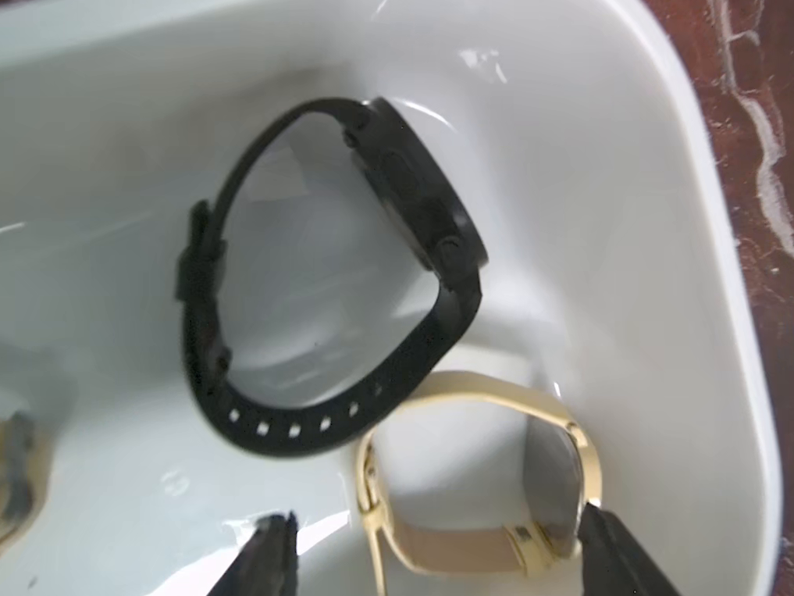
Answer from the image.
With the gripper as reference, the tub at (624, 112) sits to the right.
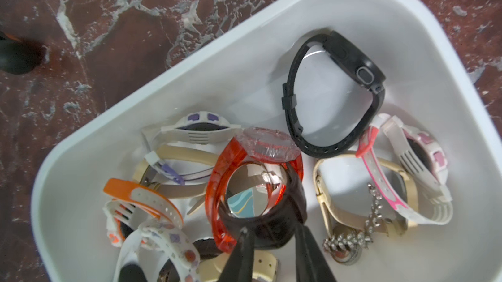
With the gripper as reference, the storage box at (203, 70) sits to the left.
